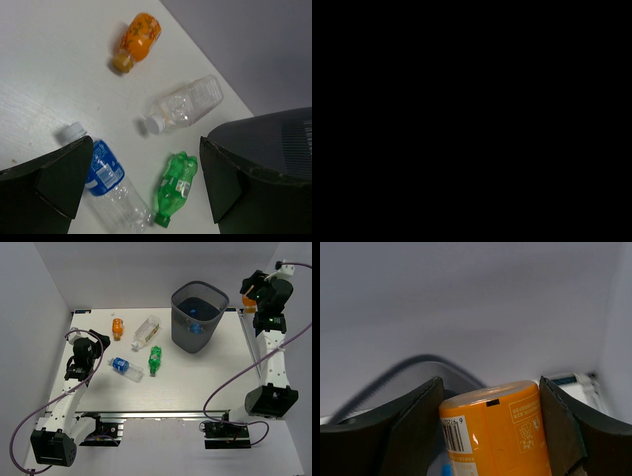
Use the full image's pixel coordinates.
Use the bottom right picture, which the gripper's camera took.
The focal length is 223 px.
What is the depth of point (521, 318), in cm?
50.5
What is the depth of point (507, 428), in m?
0.106
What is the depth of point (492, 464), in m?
0.103
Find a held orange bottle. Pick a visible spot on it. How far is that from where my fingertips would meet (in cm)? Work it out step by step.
Where the fingertips would meet: pixel (491, 382), depth ≈ 14.9 cm
Held orange bottle: pixel (495, 445), depth ≈ 10.4 cm
Forward = object depth − fingertip depth = 10.4 − 14.9 = -4.5 cm
Right of the fingertips ≈ 0.4 cm
Down from the fingertips ≈ 2.5 cm
Straight-line distance = √(forward² + right² + down²) = √((-4.5)² + 0.4² + 2.5²) = 5.2 cm
